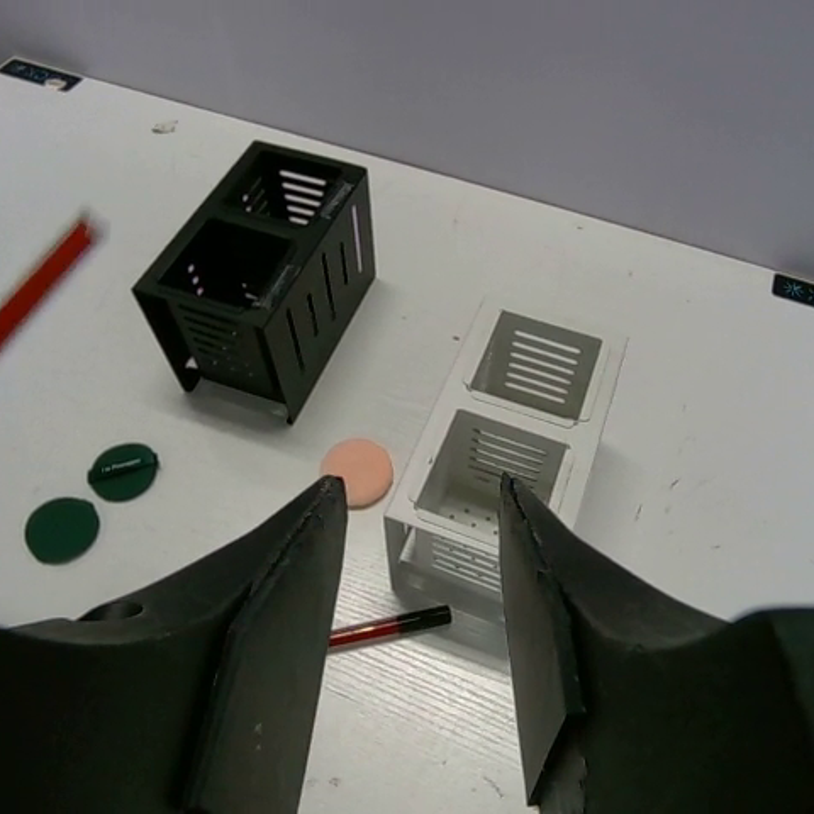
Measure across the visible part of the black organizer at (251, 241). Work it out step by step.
Physical size: about 16.2 cm
Edge pixels: (181, 227), (349, 320)
Size in pixels = sqrt((349 - 181)^2 + (320 - 227)^2) = 192 px
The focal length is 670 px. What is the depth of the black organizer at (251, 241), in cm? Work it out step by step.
Depth = focal length * physical size / size in pixels = 670 * 16.2 / 192 = 56.5 cm
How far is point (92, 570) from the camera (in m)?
0.496
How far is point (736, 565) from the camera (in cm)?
51.2
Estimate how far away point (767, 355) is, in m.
0.627
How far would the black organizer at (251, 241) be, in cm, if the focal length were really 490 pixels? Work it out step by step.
Depth = focal length * physical size / size in pixels = 490 * 16.2 / 192 = 41.3 cm
